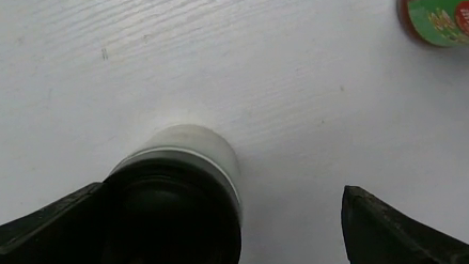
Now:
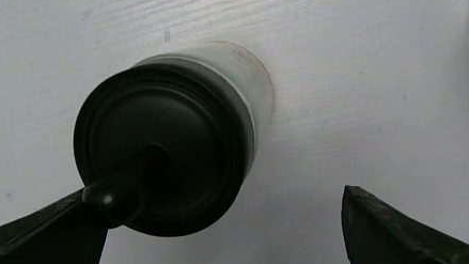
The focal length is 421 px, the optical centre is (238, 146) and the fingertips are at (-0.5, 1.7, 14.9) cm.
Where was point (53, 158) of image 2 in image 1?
[6, 187]
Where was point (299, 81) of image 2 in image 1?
[240, 84]
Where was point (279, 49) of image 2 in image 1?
[216, 55]
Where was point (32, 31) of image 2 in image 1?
out of view
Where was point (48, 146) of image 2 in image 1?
out of view
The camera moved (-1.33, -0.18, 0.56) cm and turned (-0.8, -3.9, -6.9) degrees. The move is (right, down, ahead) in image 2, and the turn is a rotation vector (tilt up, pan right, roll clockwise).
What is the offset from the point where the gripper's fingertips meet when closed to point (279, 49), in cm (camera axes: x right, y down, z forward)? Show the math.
Match in image 1: (216, 55)
Lens distortion: small
With the camera's turn undone = (216, 55) rotated by (0.8, 3.9, 6.9) degrees = (256, 49)
Parallax in x = 256 − 279 = -23 px
Pixels from centre = 256 − 238 = 18 px
Depth = (focal length × move right − pixels from centre × move ahead) ÷ parallax = (421 × (-1.33) − 18 × 0.56) ÷ (-23) = (-559.93 − 10.08) ÷ (-23) = -570.01 ÷ (-23) = 24.8 cm
Right of the camera = (x − centre x) × depth ÷ focal length = (279 − 238) × 24.8 ÷ 421 = 2.4 cm
Down from the camera = (y − centre y) × depth ÷ focal length = (49 − 146) × 24.8 ÷ 421 = -5.7 cm
From the fingertips = (right, down, depth) − fingertips = (2.4, -5.7, 24.8) − (-0.5, 1.7, 14.9) = (2.9, -7.4, 9.9) cm
Between the fingers? no
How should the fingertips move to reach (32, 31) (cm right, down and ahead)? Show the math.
Match in image 1: out of view, so can't triangulate
Depth ≈ 24.5 cm
Right of the camera = (x − centre x) × depth ÷ focal length = (32 − 238) × 24.5 ÷ 421 = -12.0 cm
Down from the camera = (y − centre y) × depth ÷ focal length = (31 − 146) × 24.5 ÷ 421 = -6.7 cm
From the fingertips = (right, down, depth) − fingertips = (-12.0, -6.7, 24.5) − (-0.5, 1.7, 14.9) = (-11.5, -8.4, 9.6) cm
Between the fingers? no
